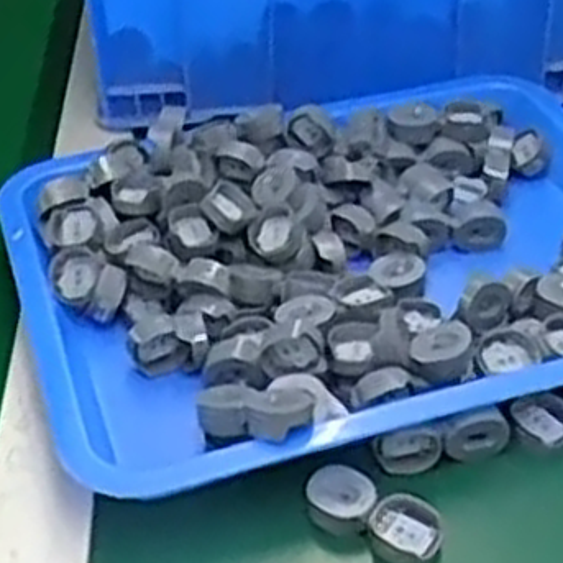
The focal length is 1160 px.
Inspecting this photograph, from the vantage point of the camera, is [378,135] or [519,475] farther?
[378,135]

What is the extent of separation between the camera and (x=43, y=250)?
586mm

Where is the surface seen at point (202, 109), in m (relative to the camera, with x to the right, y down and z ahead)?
(-0.050, -0.109, 0.728)

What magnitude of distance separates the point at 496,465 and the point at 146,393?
0.535 feet

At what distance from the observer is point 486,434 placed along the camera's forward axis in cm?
50.4

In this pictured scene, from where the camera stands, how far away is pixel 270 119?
645 millimetres

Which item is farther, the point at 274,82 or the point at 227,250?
the point at 274,82

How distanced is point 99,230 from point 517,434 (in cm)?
23.3

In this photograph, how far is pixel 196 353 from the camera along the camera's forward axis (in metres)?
0.539

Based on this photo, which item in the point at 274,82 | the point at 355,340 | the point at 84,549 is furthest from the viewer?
the point at 274,82

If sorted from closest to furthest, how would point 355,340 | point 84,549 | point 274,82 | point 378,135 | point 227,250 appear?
point 84,549 → point 355,340 → point 227,250 → point 378,135 → point 274,82

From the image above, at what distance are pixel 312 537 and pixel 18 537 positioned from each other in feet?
0.401

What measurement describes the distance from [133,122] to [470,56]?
0.213 meters

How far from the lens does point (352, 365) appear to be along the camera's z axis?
52.1 centimetres

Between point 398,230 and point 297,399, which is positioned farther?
point 398,230

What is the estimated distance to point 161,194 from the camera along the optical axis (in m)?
0.591

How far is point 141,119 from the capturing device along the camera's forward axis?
72.5cm

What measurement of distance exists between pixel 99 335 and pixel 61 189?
0.087 metres

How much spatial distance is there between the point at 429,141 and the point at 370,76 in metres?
0.090

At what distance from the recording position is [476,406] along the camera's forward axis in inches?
19.61

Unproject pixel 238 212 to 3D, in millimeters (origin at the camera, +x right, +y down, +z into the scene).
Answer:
(-22, -36, 594)

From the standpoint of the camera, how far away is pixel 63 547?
0.474m

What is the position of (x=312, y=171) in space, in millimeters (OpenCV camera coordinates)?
(16, -58, 613)
